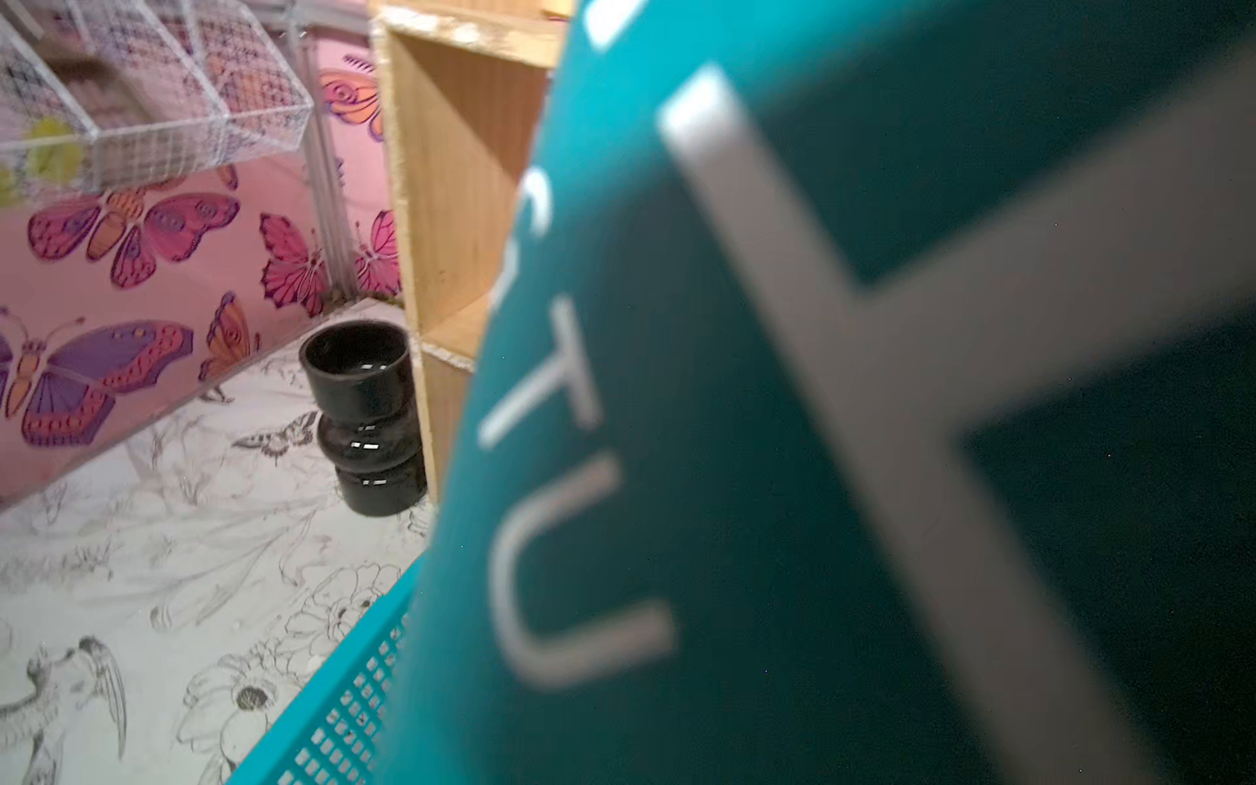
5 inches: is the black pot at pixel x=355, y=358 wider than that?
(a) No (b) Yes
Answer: a
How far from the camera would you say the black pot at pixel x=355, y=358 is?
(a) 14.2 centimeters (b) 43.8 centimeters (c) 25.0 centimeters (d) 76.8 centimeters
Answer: b
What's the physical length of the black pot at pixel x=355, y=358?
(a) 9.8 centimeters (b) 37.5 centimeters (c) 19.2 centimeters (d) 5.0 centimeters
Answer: c
